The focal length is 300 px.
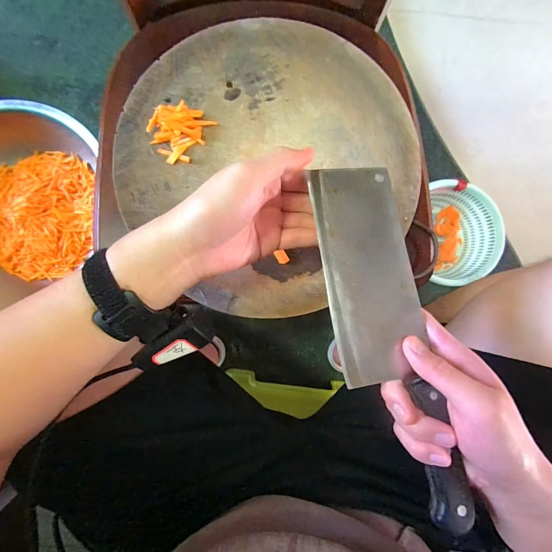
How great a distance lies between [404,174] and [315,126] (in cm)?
11.6

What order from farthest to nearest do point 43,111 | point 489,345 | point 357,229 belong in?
point 43,111 > point 489,345 > point 357,229

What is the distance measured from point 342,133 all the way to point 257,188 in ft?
0.61

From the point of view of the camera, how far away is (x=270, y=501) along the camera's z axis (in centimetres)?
29.9

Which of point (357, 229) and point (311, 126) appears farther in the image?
point (311, 126)

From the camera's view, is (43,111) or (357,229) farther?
(43,111)

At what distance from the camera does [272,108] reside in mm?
349

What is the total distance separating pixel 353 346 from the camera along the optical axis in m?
0.24

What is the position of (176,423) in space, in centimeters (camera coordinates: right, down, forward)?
(-11.9, 17.8, 36.4)

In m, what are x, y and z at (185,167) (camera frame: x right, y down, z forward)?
(-0.102, -0.122, 0.340)

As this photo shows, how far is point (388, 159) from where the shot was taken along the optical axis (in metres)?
0.35

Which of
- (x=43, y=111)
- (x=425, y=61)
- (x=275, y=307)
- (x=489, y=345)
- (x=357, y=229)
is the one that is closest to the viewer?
(x=357, y=229)

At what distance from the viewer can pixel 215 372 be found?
0.43 m

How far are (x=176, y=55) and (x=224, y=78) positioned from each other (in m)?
0.06

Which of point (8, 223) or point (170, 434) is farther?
point (8, 223)

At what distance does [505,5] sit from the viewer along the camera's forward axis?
3.184ft

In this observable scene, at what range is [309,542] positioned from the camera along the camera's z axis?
0.797 feet

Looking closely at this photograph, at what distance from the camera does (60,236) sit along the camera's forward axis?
57.6 centimetres

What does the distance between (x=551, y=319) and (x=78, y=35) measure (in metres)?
1.24

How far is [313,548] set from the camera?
23.8 cm

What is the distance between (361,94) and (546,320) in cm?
32.2

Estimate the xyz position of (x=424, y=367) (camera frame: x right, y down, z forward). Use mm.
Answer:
(111, 69, 227)

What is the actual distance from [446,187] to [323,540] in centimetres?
78.4
